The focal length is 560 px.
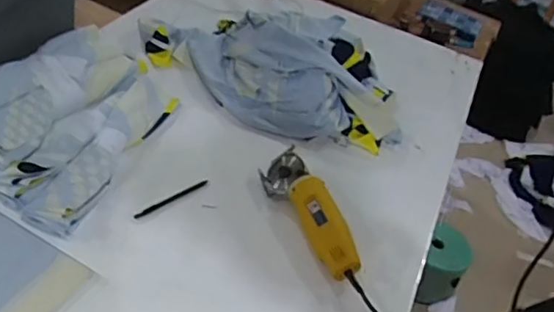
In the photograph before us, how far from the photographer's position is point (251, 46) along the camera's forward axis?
1076mm

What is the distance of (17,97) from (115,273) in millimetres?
333

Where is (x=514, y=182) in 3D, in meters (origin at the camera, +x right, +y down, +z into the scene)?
(0.930, 0.103, 2.241)

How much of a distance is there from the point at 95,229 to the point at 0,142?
0.196m

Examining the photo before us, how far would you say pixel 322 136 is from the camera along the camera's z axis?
3.400 ft

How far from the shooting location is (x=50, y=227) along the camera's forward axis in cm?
76.2

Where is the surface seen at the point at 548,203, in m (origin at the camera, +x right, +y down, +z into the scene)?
(1.033, 0.181, 2.187)

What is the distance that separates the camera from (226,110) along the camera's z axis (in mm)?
1069

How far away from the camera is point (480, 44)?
1635 millimetres

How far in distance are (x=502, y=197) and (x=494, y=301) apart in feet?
1.755

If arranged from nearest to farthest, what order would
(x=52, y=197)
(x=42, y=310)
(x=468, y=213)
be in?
(x=42, y=310) < (x=52, y=197) < (x=468, y=213)

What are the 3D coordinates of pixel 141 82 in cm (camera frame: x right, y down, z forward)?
(-24.8, -13.5, 101.2)

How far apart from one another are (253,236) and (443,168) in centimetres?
45.2

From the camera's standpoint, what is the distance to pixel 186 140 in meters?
1.013

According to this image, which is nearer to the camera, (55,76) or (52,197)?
(52,197)

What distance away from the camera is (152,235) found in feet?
2.657

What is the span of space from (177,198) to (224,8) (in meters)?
0.673

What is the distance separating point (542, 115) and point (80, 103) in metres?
2.210

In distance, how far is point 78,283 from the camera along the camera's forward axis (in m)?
0.724

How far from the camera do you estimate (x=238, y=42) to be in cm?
110.2

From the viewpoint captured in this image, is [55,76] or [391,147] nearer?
[55,76]

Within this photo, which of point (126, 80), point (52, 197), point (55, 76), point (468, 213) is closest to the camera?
point (52, 197)
